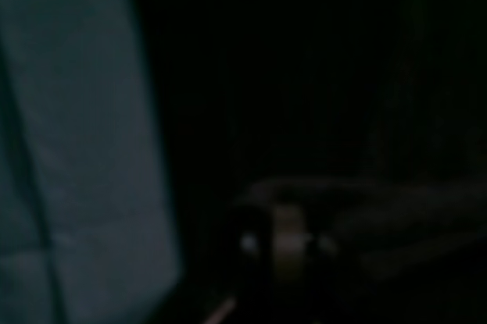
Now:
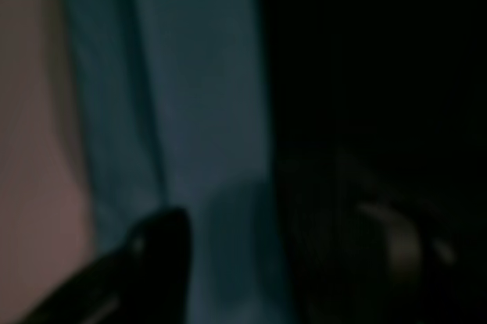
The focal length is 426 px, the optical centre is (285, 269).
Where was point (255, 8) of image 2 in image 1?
[142, 53]
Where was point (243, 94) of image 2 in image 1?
[134, 141]
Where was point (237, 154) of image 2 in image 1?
[131, 204]
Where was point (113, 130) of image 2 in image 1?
out of view
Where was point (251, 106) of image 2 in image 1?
[144, 153]
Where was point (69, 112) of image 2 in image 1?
out of view
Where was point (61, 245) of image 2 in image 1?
out of view
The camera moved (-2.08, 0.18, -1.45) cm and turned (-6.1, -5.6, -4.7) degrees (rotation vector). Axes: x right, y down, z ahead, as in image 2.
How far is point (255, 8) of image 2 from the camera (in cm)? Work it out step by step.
Same point in image 1: (142, 53)
Lens distortion: small
Corrected for the turn = (142, 53) rotated by (6.1, 5.6, 4.7) degrees = (200, -11)
Parallax in x = 200 - 255 = -55 px
Pixels from centre = 200 - 285 = -85 px
Depth = (focal length × move right - pixels from centre × move ahead) / parallax = (426 × (-2.08) - (-85) × (-1.45)) / (-55) = (-886.08 - 123.25) / (-55) = -1009.33 / (-55) = 18.4 cm
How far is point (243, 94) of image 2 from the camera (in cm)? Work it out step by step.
Same point in image 1: (134, 141)
Lens distortion: small
Corrected for the turn = (134, 141) rotated by (6.1, 5.6, 4.7) degrees = (187, 84)
Parallax in x = 187 - 243 = -56 px
Pixels from centre = 187 - 285 = -98 px
Depth = (focal length × move right - pixels from centre × move ahead) / parallax = (426 × (-2.08) - (-98) × (-1.45)) / (-56) = (-886.08 - 142.1) / (-56) = -1028.18 / (-56) = 18.4 cm
